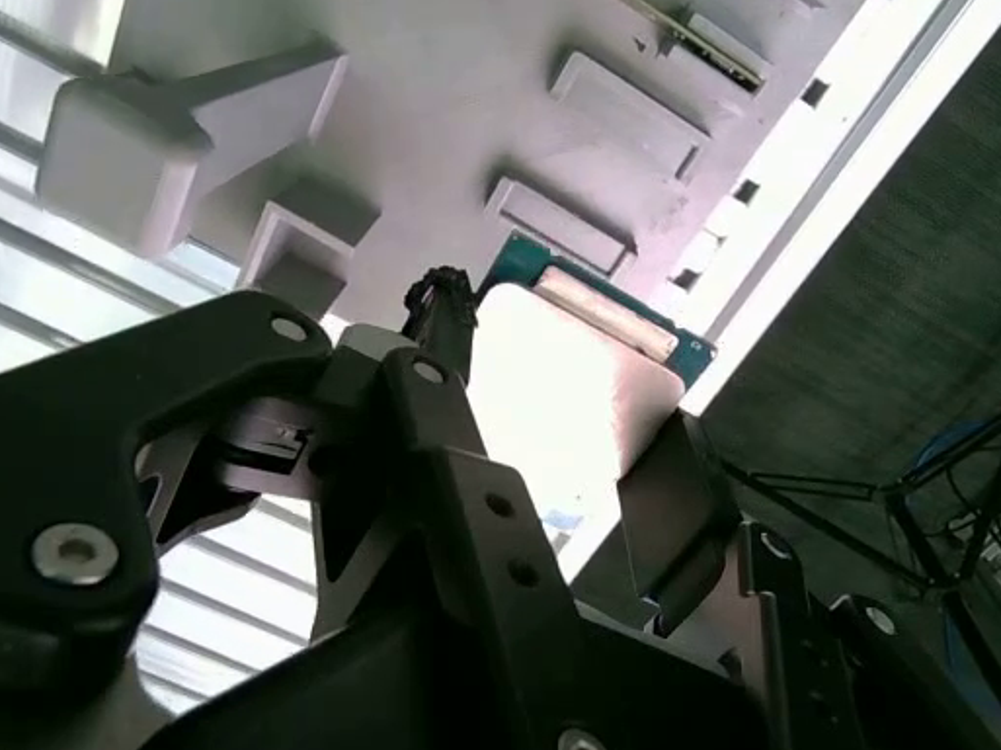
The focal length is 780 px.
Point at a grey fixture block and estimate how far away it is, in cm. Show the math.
Position in the image: (592, 88)
Edges: (560, 71), (695, 161)
Apparent size = √((695 − 560)² + (161 − 71)²) = 162 px
True size ≈ 5.5 cm
Depth = focal length × true size / apparent size = 780 × 5.5 / 162 = 26.5 cm
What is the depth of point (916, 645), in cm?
11.1
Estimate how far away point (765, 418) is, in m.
1.273
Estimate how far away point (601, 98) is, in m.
0.260
